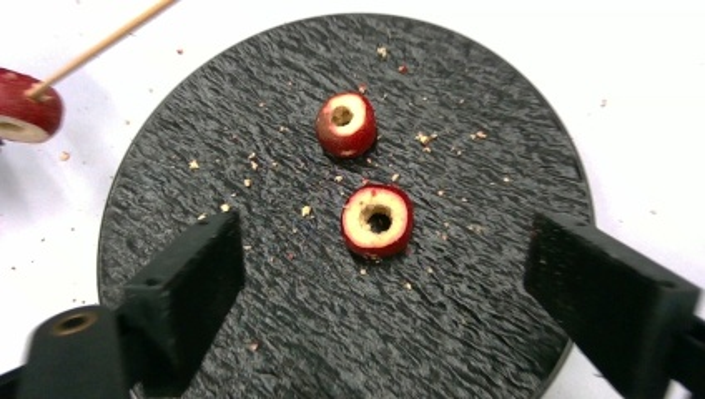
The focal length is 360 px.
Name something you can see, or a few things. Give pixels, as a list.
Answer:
- cored red ring (378, 220)

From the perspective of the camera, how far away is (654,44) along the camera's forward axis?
0.184 meters

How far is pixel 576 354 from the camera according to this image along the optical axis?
0.462 ft

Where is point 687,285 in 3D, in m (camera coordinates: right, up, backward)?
(0.057, -0.015, -0.061)

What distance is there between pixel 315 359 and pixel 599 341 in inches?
3.95

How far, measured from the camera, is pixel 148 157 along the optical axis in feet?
0.583

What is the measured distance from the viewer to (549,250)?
8.6 centimetres

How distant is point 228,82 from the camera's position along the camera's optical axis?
0.190 m

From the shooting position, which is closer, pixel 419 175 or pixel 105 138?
pixel 419 175

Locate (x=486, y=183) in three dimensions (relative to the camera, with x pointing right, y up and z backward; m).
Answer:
(0.058, 0.007, -0.156)

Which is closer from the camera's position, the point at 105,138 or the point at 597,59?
the point at 597,59

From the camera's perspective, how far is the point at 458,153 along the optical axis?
164 mm

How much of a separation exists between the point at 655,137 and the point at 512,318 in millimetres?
115

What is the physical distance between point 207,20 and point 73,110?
101mm

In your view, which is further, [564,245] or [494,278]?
[494,278]

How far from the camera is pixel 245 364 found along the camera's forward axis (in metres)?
0.142

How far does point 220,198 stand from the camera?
174 mm

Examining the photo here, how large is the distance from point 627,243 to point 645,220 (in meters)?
0.014
